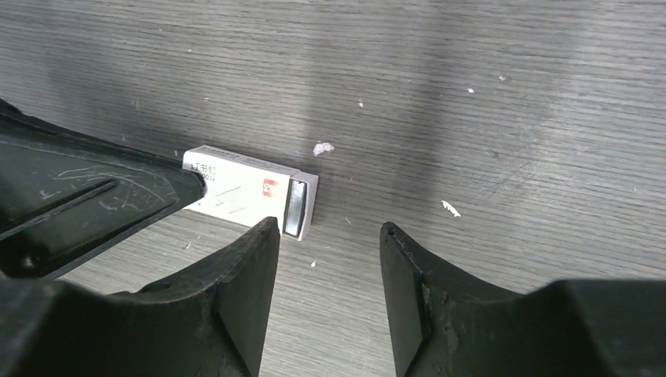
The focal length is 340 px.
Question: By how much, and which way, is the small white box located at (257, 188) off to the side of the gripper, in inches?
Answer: left 1.3 inches

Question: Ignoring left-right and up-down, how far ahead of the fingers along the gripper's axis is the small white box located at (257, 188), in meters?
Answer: 0.018 meters

